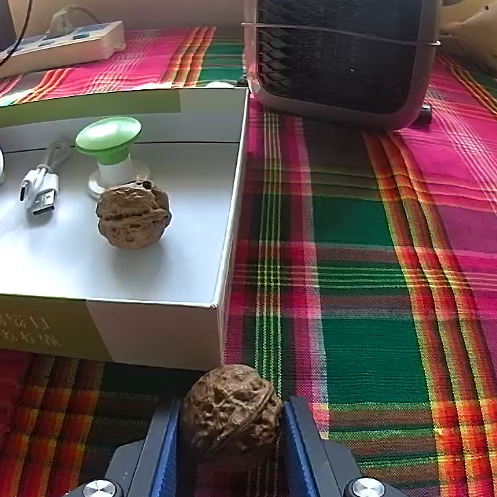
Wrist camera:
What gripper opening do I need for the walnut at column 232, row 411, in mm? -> 26
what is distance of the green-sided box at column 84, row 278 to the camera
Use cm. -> 16.6
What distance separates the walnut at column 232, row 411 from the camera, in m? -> 0.105
